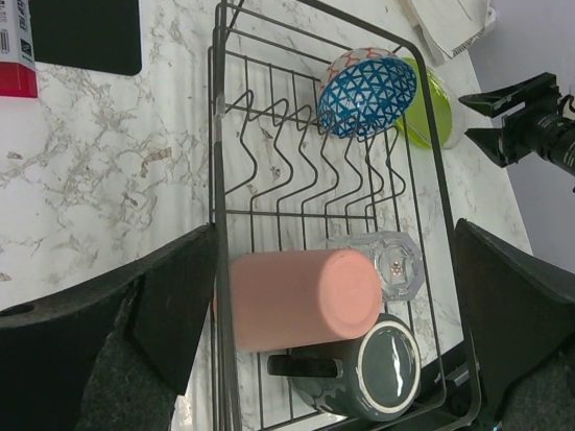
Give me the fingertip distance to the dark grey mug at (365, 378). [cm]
~22.0 centimeters

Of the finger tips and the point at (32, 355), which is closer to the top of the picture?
the finger tips

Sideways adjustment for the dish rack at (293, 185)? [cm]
5.0 centimeters to the left

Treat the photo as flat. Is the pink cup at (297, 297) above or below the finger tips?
below

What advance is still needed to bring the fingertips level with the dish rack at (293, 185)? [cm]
~21.1 centimeters

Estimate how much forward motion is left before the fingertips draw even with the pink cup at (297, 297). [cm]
~3.6 centimeters

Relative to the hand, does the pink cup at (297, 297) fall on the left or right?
left

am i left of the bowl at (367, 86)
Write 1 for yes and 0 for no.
1

